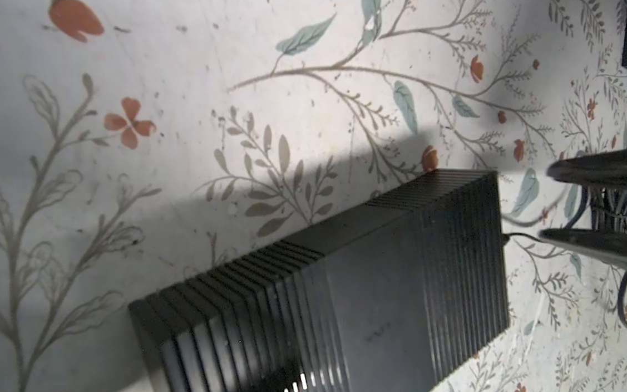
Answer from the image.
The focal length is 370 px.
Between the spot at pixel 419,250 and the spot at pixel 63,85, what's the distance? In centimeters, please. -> 11.5 cm.
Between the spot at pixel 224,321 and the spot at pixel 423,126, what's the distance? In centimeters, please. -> 12.3 cm.
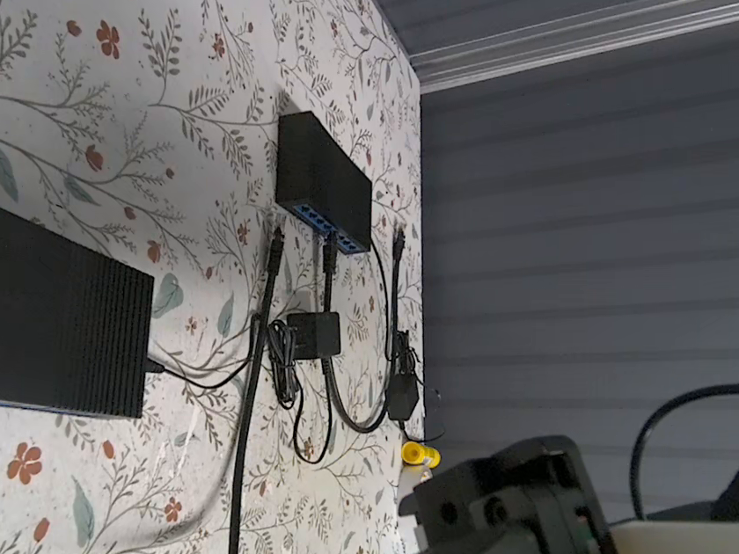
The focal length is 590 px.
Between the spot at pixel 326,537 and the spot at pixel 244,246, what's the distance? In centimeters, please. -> 25.9 cm.
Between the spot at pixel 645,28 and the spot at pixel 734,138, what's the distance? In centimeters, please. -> 17.0 cm.
